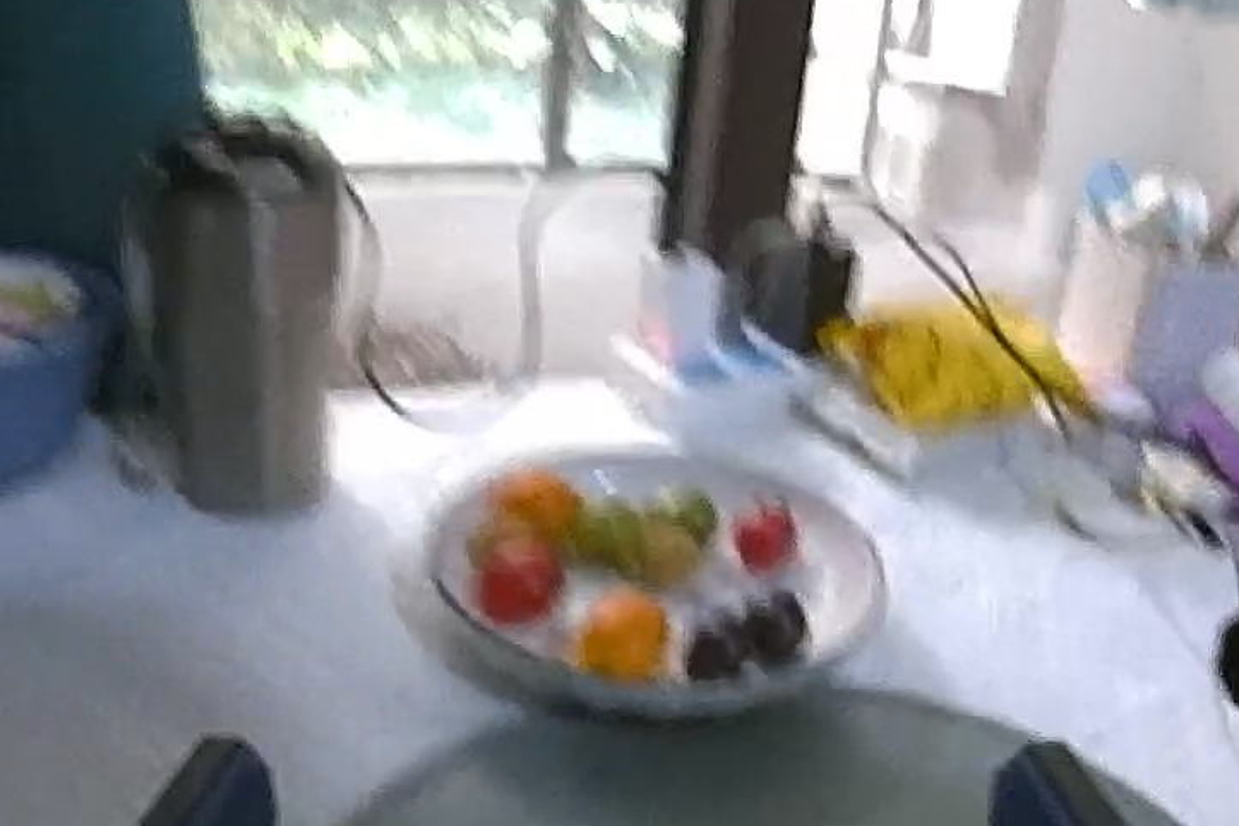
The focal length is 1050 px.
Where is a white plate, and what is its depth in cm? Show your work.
Location: (835, 574)
Edge pixels: (434, 585), (885, 585)
Span in pixels = 885 - 434 = 451 px
True span ≈ 17.2 cm
Distance = focal length · true span / span in pixels = 1050 · 17.2 / 451 = 40.0 cm
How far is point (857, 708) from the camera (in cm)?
37.4
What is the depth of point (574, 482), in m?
0.47
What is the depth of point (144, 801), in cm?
29.7
